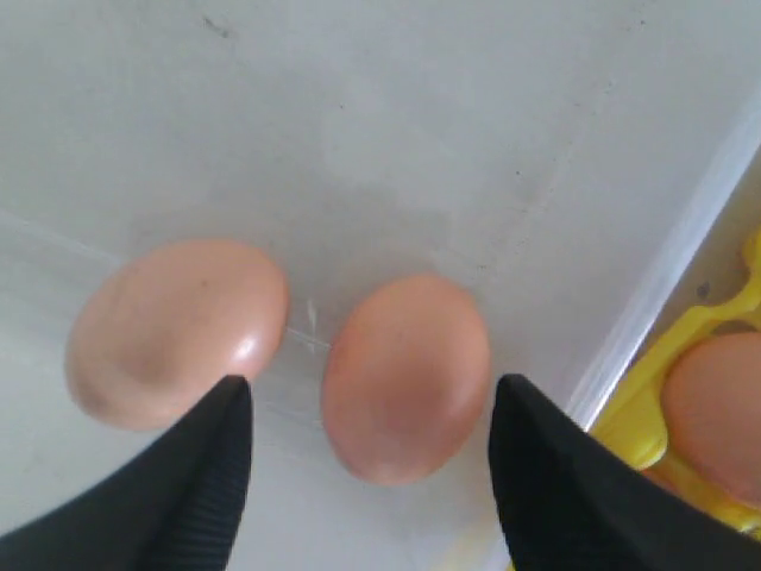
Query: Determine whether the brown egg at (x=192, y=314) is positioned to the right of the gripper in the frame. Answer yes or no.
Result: No
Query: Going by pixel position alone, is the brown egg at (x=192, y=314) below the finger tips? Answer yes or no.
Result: No.
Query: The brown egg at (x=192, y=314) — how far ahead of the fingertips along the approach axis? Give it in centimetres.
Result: The brown egg at (x=192, y=314) is 1.7 cm ahead.
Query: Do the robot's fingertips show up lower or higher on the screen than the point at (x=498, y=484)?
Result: The robot's fingertips are higher in the camera image.
